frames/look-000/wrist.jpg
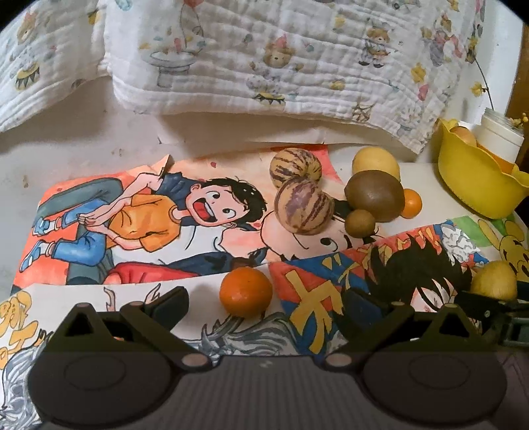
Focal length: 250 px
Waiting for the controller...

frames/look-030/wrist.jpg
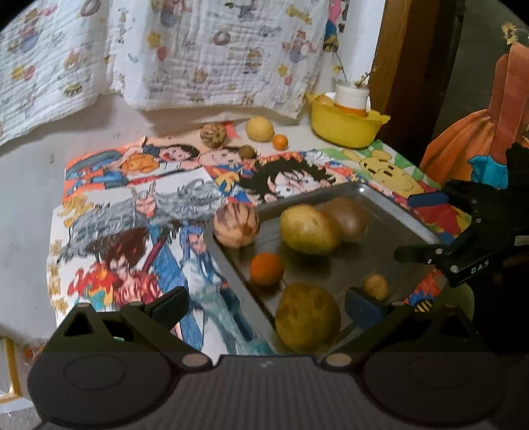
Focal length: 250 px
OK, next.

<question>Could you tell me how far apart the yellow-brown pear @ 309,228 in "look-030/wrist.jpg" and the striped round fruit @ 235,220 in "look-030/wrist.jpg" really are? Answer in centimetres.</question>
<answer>7.6</answer>
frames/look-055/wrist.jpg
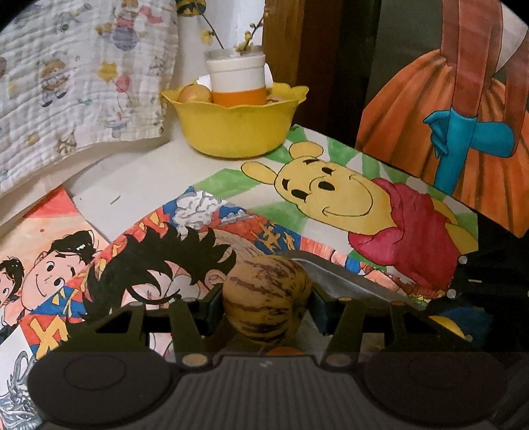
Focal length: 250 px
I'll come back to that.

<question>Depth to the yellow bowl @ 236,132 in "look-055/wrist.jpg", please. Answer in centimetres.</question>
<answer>30.0</answer>
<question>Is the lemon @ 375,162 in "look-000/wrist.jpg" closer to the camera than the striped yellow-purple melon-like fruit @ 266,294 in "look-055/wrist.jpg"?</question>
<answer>no</answer>
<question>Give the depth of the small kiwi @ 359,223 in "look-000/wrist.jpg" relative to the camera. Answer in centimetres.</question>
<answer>21.3</answer>
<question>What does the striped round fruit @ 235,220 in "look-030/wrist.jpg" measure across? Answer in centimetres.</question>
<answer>5.0</answer>
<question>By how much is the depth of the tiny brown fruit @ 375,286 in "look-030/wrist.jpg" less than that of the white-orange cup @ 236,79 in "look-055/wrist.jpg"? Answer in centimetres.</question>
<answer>5.3</answer>
